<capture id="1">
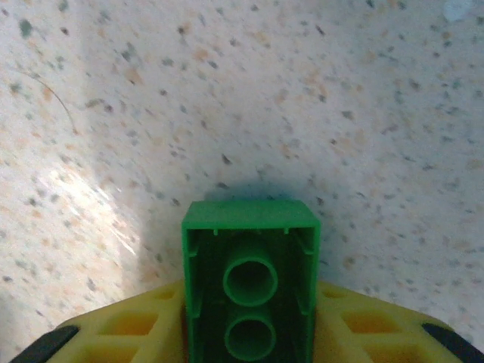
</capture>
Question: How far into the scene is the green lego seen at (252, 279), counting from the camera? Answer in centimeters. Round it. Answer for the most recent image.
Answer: Approximately 8 centimetres.

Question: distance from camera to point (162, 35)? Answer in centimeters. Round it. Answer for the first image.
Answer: Around 8 centimetres.

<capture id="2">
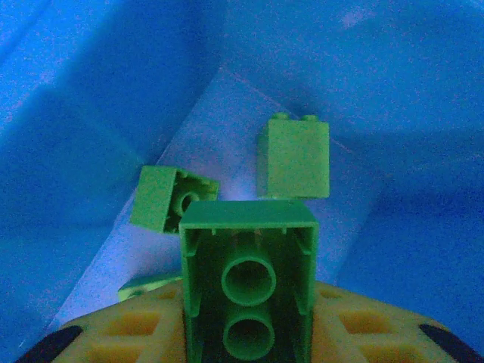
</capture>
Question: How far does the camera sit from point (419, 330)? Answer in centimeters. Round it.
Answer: Depth: 6 centimetres.

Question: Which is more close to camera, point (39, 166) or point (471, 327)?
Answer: It looks like point (39, 166) is nearer.

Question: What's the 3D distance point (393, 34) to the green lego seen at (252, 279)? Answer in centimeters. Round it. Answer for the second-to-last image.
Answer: 8 centimetres or so.

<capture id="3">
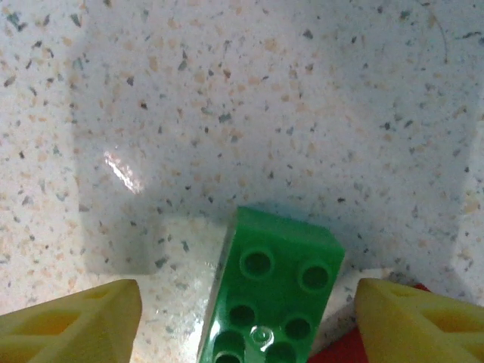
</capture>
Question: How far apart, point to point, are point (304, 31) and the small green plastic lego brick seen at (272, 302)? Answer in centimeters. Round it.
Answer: 8 centimetres

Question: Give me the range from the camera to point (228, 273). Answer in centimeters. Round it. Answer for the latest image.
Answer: Around 8 centimetres.

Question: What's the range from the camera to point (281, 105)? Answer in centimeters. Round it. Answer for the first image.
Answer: Looks like 8 centimetres.

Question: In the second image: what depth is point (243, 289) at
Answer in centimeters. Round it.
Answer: Approximately 8 centimetres.

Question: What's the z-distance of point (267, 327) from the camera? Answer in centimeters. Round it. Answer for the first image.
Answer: Maybe 8 centimetres.

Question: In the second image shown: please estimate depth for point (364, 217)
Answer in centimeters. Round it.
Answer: Depth: 18 centimetres.

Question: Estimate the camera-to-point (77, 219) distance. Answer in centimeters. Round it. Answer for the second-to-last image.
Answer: Its depth is about 11 centimetres.

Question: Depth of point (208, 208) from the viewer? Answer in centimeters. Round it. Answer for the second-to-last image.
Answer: Maybe 8 centimetres.

